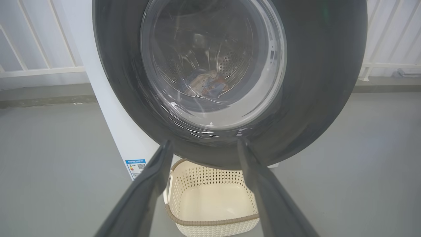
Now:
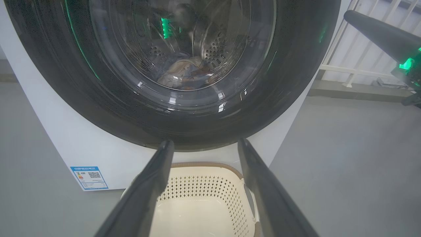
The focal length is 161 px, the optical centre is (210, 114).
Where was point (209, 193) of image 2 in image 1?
[230, 181]
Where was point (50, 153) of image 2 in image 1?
[104, 154]
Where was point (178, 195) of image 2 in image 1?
[205, 182]
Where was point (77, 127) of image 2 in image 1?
[132, 129]
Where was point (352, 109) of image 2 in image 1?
[371, 103]
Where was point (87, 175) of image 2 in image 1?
[137, 166]
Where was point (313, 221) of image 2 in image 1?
[324, 203]
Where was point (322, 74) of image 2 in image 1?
hidden
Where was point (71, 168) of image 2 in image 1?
[126, 161]
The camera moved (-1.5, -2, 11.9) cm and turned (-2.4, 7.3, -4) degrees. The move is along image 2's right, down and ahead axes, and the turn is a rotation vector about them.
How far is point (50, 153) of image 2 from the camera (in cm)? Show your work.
Match in image 1: (104, 154)
Lens distortion: too large to triangulate
Estimated depth ~ 53.8 cm
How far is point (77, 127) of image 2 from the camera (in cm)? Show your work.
Match in image 1: (132, 129)
Lens distortion: too large to triangulate
Estimated depth ~ 32.8 cm
